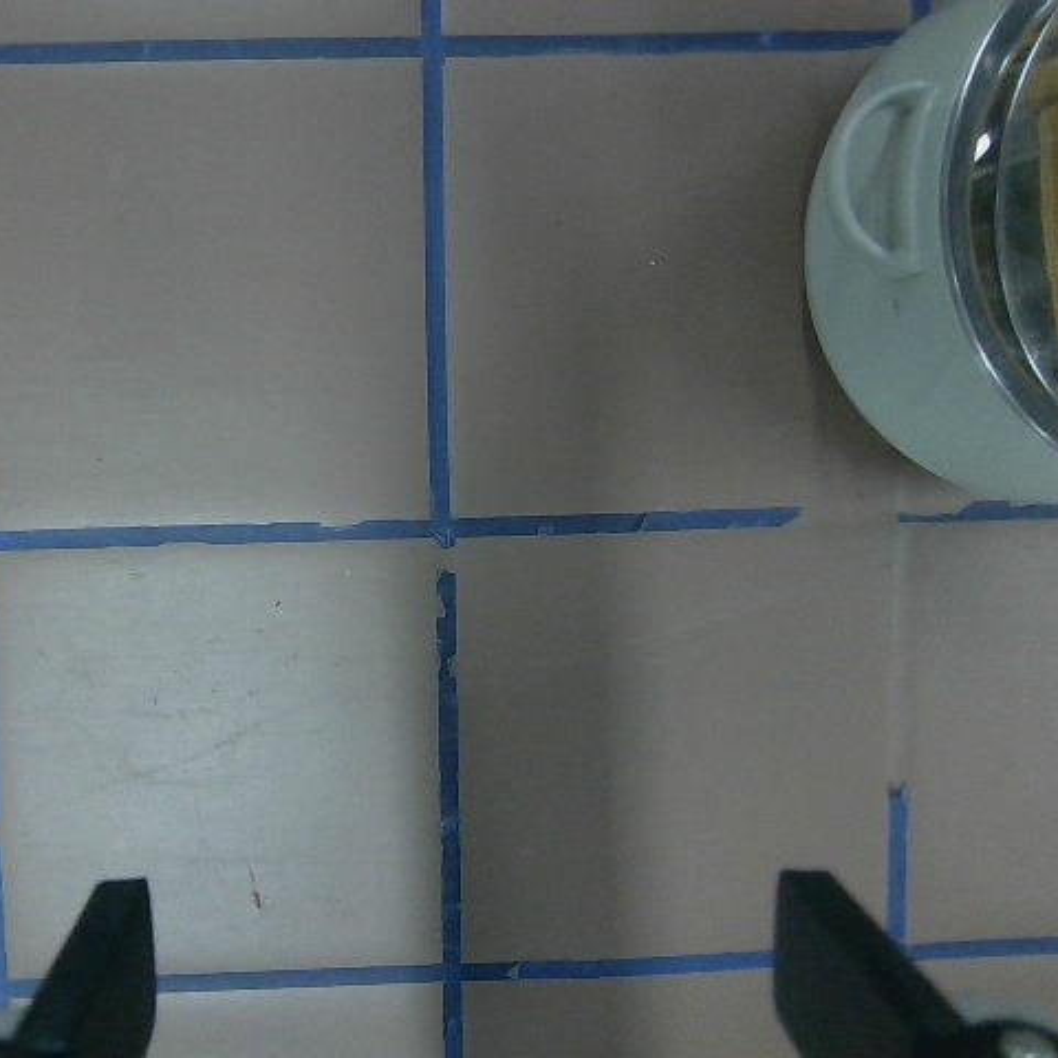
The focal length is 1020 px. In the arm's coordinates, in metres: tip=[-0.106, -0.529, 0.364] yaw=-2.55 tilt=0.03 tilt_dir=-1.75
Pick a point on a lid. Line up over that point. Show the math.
Lid: pixel (1034, 225)
Going straight down, the gripper lands at: (384, 586)
Offset right in the picture ≈ 0.240 m
Offset up in the picture ≈ 0.151 m
Picture right, in the arm's axes = (cos(yaw), sin(yaw)) = (cos(-2.55), sin(-2.55)) = (-0.830, -0.558)
Picture up, in the arm's axes = (-sin(yaw), cos(yaw)) = (0.558, -0.830)
Move = offset right × picture right + offset up × picture up = 0.240 × (-0.830, -0.558) + 0.151 × (0.558, -0.830) = (-0.115, -0.259) m
New position = tip + move = (-0.106, -0.529) + (-0.115, -0.259) = (-0.221, -0.788) m
Length of the move = √((-0.115)² + (-0.259)²) = 0.283 m
Lined up before the move (within 0.02 m)? 0.283 ≥ 0.02, so no
